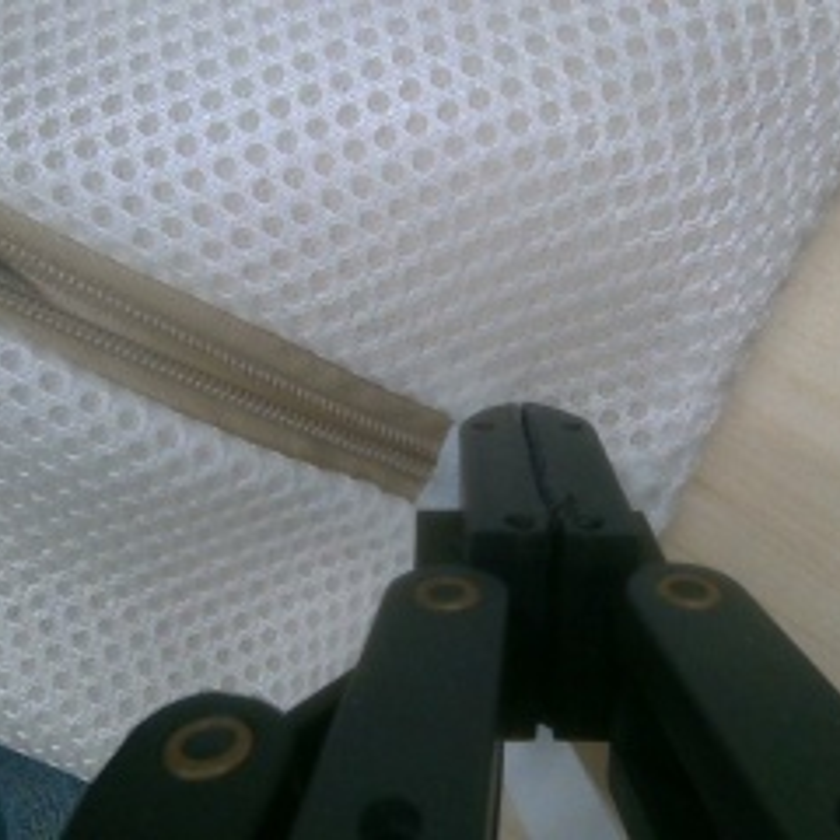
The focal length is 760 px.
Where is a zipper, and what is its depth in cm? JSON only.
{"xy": [134, 327], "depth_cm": 11.8}
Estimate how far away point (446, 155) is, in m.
0.112
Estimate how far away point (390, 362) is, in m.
0.116
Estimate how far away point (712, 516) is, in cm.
10.8
